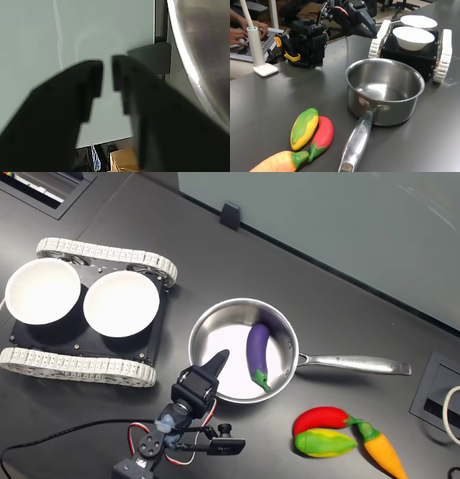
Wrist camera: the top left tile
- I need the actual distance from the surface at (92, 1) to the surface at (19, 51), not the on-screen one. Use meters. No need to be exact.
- 0.13 m
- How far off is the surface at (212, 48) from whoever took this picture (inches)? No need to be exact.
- 11 in
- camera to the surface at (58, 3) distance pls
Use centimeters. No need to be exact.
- 49 cm
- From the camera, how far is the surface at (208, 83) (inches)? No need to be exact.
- 11 in
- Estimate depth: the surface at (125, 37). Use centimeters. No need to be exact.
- 55 cm
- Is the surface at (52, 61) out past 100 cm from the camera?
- no
